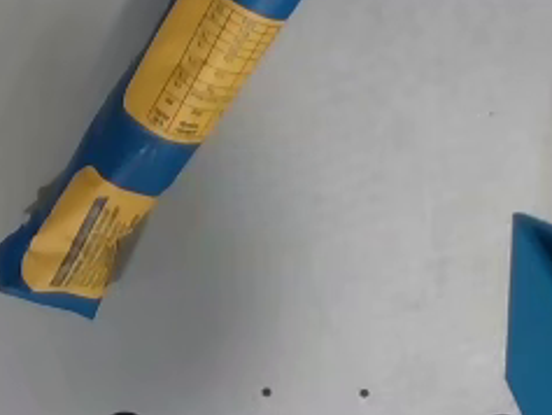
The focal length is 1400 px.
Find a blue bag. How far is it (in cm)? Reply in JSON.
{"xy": [171, 113], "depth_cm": 43.2}
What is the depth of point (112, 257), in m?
0.47
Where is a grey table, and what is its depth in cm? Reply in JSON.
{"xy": [466, 12], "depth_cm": 45.9}
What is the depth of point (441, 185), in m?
0.49
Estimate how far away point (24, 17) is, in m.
0.46
